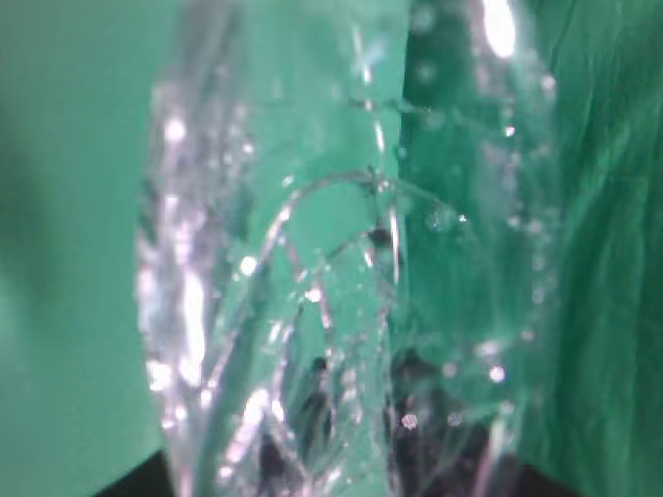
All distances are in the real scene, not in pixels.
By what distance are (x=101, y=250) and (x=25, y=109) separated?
0.162 ft

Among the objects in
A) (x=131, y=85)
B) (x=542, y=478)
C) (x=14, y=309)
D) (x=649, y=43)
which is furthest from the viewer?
(x=649, y=43)

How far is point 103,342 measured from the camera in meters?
0.176

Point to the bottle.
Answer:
[342, 259]

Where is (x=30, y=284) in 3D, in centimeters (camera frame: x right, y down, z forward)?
(-8.8, 1.1, 15.2)

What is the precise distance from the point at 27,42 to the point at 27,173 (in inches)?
1.43

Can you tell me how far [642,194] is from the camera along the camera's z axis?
1.171 ft

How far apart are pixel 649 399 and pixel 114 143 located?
0.371 m

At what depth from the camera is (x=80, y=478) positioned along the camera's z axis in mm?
172

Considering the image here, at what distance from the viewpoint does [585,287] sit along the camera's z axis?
14.77 inches

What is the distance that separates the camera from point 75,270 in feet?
0.540

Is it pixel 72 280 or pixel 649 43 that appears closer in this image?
pixel 72 280

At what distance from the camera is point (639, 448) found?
1.178 ft

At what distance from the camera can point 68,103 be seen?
155 millimetres

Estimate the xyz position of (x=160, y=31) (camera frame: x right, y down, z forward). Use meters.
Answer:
(-0.062, -0.079, 0.185)

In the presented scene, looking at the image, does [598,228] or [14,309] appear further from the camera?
[598,228]

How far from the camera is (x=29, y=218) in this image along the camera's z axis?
0.491 feet

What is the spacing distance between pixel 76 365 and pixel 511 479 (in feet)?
0.474
